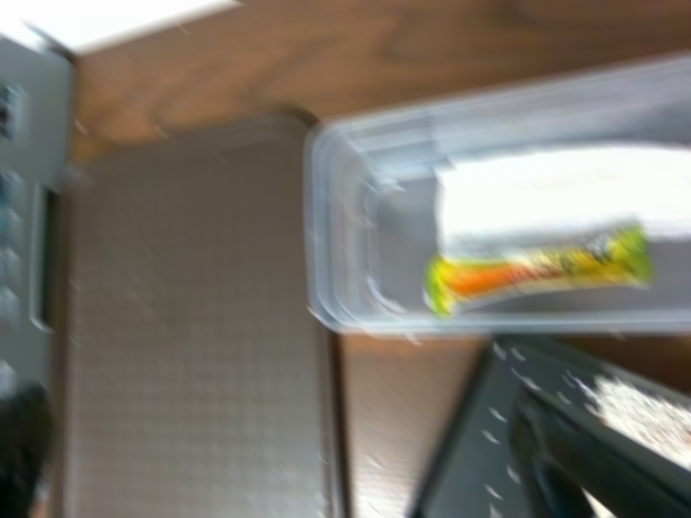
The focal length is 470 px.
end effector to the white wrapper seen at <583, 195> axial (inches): 8.8
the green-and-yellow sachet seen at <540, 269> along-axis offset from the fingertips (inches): 8.1
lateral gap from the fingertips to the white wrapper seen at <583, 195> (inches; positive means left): -7.9
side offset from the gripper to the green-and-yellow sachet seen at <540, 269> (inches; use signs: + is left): -6.8
